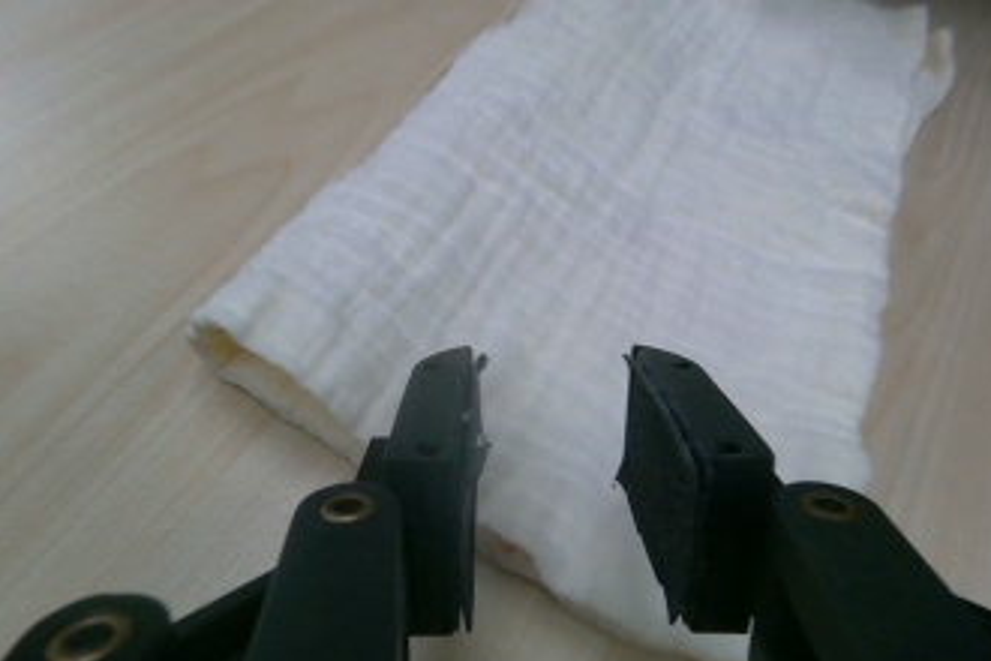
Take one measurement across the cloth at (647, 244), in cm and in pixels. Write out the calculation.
Actual size ≈ 14.8 cm
Edge pixels: (424, 99), (870, 389)
Size in pixels = √((870 - 424)² + (389 - 99)²) = 532 px
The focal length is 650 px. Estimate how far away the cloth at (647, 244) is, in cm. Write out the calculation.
Depth = focal length × actual size / size in pixels = 650 × 14.8 / 532 = 18.1 cm
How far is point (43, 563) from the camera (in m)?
0.119
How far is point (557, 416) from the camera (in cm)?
15.3
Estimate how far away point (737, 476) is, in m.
0.073
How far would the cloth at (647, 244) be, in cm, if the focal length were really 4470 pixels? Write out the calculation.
Depth = focal length × actual size / size in pixels = 4470 × 14.8 / 532 = 124.4 cm
